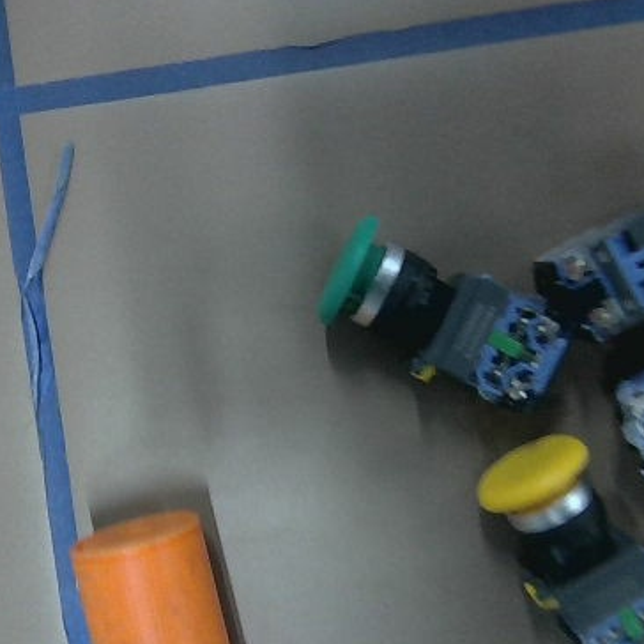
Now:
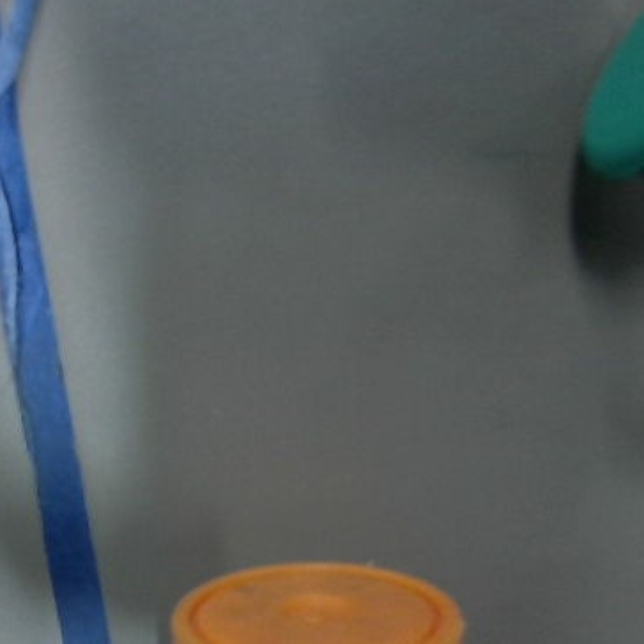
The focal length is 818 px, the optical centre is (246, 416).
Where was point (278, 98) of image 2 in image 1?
[216, 291]
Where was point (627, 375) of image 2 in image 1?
[443, 474]
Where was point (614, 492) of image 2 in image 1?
[436, 552]
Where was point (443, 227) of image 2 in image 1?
[320, 374]
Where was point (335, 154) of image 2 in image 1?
[251, 326]
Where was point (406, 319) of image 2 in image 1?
[295, 431]
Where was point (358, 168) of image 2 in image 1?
[266, 336]
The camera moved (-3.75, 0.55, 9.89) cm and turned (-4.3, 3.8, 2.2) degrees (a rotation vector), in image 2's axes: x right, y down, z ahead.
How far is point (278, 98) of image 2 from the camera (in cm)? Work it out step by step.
Same point in image 1: (216, 291)
Lens distortion: small
Corrected for the turn = (216, 291) rotated by (4.3, -3.8, -2.2) degrees = (155, 229)
Parallax in y = 229 - 98 = 131 px
Pixels from centre = 229 - 416 = -187 px
Depth = (focal length × move down - pixels from centre × move ahead) / parallax = (818 × 0.55 - (-187) × 9.89) / 131 = (449.9 - (-1849.43)) / 131 = 2299.33 / 131 = 17.6 cm
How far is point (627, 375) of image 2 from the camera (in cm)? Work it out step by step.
Same point in image 1: (443, 474)
Lens distortion: small
Corrected for the turn = (443, 474) rotated by (4.3, -3.8, -2.2) degrees = (387, 406)
Parallax in x = 387 - 627 = -240 px
Pixels from centre = 387 - 246 = 141 px
Depth = (focal length × move right - pixels from centre × move ahead) / parallax = (818 × (-3.75) - 141 × 9.89) / (-240) = (-3067.5 - 1394.49) / (-240) = -4461.99 / (-240) = 18.6 cm
